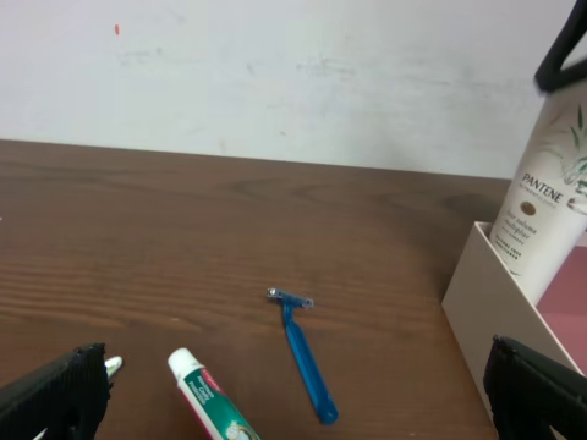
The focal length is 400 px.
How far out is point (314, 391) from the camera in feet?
0.90

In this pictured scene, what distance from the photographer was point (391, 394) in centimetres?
28.5

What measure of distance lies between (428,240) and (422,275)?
2.88 inches

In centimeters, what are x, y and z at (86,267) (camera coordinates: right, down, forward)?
(-19.4, 4.4, 36.7)

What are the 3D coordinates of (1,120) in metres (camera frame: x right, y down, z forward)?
(-0.429, -0.147, 0.573)

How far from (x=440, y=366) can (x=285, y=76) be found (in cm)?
41.7

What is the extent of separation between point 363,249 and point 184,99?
0.34 metres

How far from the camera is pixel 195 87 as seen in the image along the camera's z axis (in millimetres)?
557

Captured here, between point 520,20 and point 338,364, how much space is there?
510 mm

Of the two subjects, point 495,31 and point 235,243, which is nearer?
point 235,243

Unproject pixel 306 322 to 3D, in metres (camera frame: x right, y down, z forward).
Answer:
(0.011, 0.086, 0.336)

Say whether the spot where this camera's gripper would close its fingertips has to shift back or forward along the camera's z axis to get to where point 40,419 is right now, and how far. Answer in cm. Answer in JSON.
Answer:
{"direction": "back", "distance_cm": 2.5}

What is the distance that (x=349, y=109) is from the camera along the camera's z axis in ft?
1.91

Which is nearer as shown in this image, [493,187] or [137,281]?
[137,281]

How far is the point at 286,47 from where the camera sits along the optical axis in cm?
53.2

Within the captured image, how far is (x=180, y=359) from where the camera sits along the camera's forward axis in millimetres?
267

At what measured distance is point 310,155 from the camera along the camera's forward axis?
61.9 cm

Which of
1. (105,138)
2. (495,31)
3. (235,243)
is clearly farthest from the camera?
(105,138)

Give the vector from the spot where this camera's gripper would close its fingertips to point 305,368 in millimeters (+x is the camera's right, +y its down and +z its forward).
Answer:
(10, 75, 195)

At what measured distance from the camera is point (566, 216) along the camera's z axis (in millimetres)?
253

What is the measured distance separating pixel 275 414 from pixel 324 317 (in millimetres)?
102

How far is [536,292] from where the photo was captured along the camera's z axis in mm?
286

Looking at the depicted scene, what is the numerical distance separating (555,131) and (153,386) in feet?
1.03

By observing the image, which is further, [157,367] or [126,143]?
[126,143]

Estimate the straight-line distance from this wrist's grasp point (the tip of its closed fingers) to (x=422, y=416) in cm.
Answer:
22.3

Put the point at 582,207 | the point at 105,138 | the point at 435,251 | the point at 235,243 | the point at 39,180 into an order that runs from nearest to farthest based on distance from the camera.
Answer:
the point at 582,207 < the point at 235,243 < the point at 435,251 < the point at 39,180 < the point at 105,138

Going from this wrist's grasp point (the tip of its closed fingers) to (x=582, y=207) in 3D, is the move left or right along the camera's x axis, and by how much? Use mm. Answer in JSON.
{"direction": "right", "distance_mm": 182}
